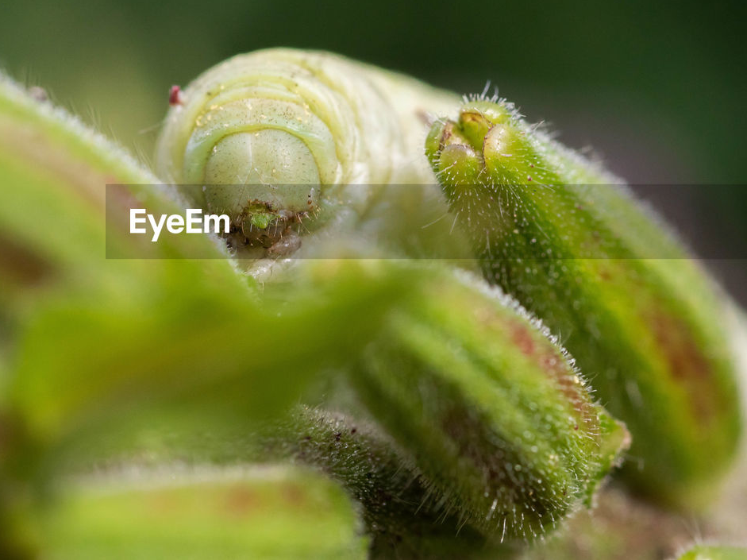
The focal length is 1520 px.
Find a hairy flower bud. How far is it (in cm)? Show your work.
Pixel: (601, 288)
Edge pixels: (463, 108), (729, 462)
Size in pixels = √((729 - 463)² + (462 - 108)²) = 443 px
Physical size ≈ 1.5 cm
Depth = focal length × physical size / size in pixels = 1520 × 1.5 / 443 = 5.1 cm
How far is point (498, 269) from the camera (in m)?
0.051
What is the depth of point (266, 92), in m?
0.055
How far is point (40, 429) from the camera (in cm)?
3.3
